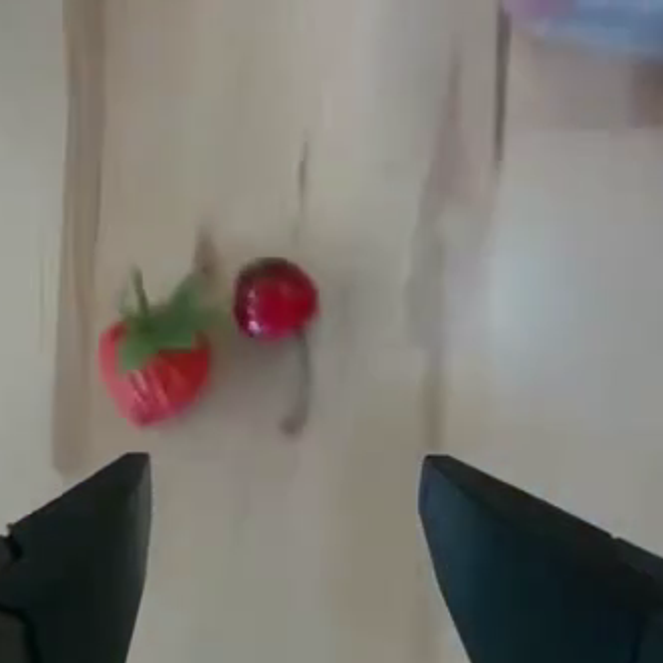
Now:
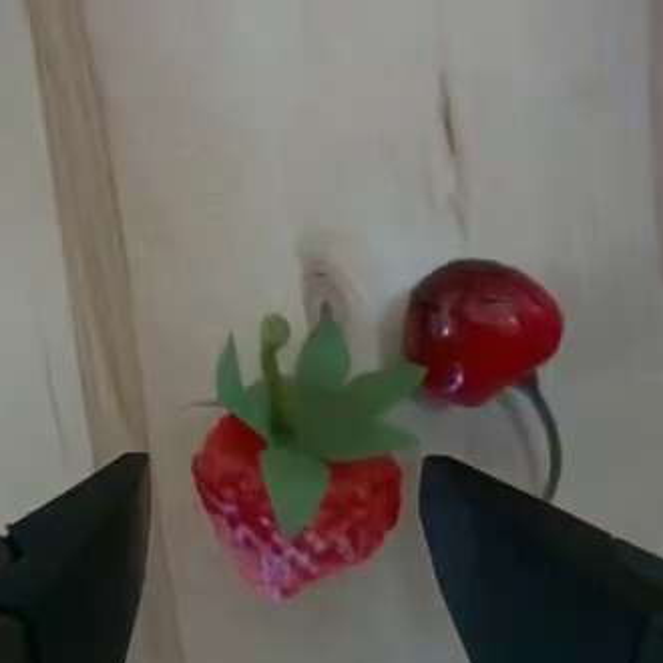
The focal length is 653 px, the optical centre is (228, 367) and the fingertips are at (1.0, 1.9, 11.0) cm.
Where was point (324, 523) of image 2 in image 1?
[153, 385]
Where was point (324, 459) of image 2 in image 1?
[159, 348]
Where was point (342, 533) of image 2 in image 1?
[163, 392]
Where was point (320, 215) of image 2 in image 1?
[214, 207]
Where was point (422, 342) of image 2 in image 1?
[236, 297]
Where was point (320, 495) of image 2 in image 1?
[152, 368]
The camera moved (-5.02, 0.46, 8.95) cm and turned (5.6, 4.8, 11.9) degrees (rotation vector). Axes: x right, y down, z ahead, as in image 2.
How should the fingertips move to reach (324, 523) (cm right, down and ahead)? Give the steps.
In image 1: (153, 385)
Lens distortion: small
Corrected for the turn = (153, 385) rotated by (-5.6, -4.8, -11.9) degrees = (109, 471)
Parallax in x = 109 - 324 = -215 px
Pixels from centre = 109 - 228 = -119 px
Depth = (focal length * move right - pixels from centre * move ahead) / parallax = (653 * (-5.02) - (-119) * 8.95) / (-215) = (-3278.06 - (-1065.05)) / (-215) = -2213.01 / (-215) = 10.3 cm
Right of the camera = (x - centre x) * depth / focal length = (324 - 228) * 10.3 / 653 = 1.5 cm
Down from the camera = (y - centre y) * depth / focal length = (523 - 367) * 10.3 / 653 = 2.5 cm
Offset = (right, down, depth) - fingertips = (1.5, 2.5, 10.3) - (1.0, 1.9, 11.0) = (0.5, 0.6, -0.7) cm
Is that point where the fingertips would close? yes
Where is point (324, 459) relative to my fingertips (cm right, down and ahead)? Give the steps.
In image 1: (159, 348)
Lens distortion: small
Corrected for the turn = (159, 348) rotated by (-5.6, -4.8, -11.9) degrees = (107, 432)
Parallax in x = 107 - 324 = -217 px
Pixels from centre = 107 - 228 = -121 px
Depth = (focal length * move right - pixels from centre * move ahead) / parallax = (653 * (-5.02) - (-121) * 8.95) / (-217) = (-3278.06 - (-1082.95)) / (-217) = -2195.11 / (-217) = 10.1 cm
Right of the camera = (x - centre x) * depth / focal length = (324 - 228) * 10.1 / 653 = 1.5 cm
Down from the camera = (y - centre y) * depth / focal length = (459 - 367) * 10.1 / 653 = 1.4 cm
Offset = (right, down, depth) - fingertips = (1.5, 1.4, 10.1) - (1.0, 1.9, 11.0) = (0.5, -0.5, -0.9) cm
Is that point where the fingertips would close? yes
